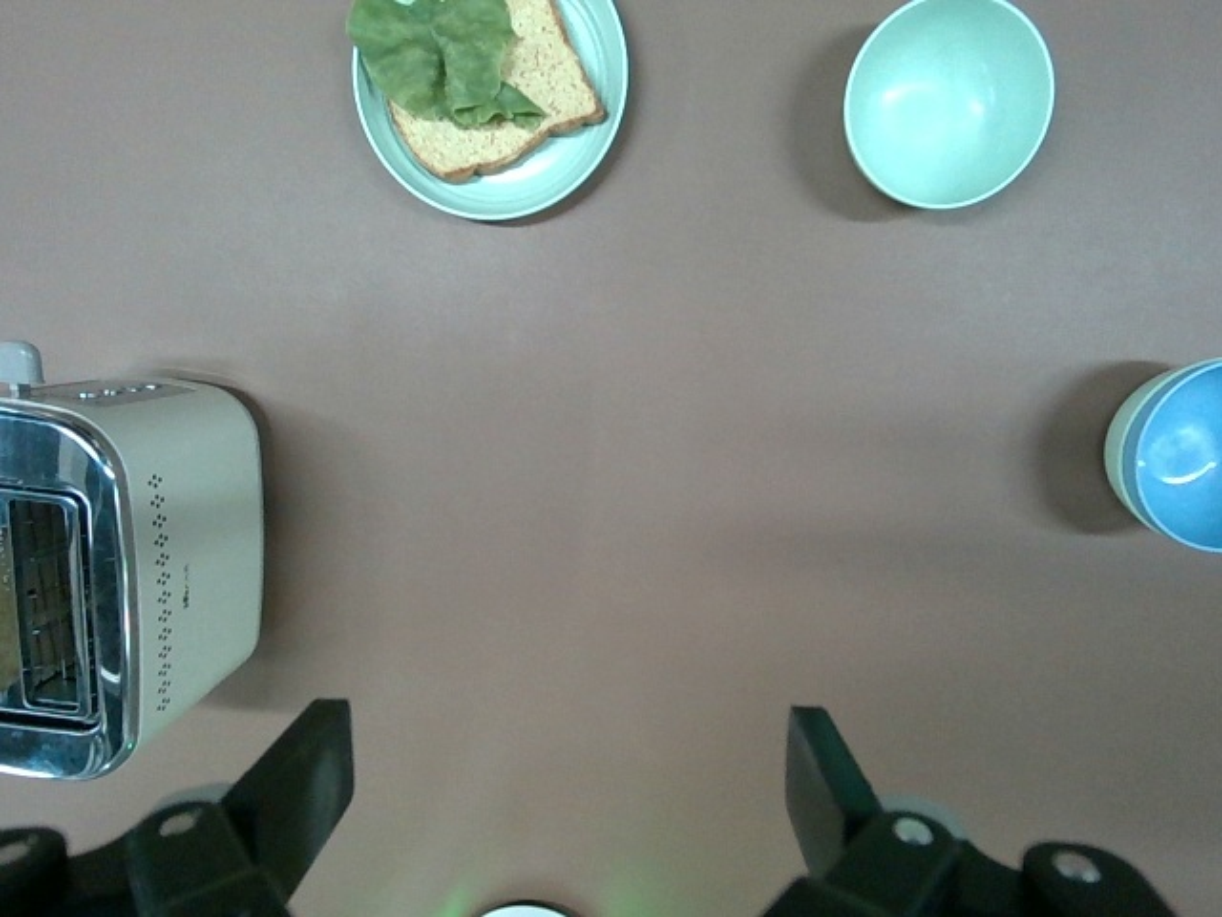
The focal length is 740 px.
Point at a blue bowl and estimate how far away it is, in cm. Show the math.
Pixel: (1180, 455)
Edge pixels: (1162, 375), (1162, 533)
Apparent size = 533 - 375 = 158 px
True size ≈ 11.0 cm
Distance = focal length * true size / apparent size = 740 * 11.0 / 158 = 51.5 cm
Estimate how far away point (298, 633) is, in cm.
64.5
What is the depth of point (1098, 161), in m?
0.533
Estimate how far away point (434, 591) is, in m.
0.630
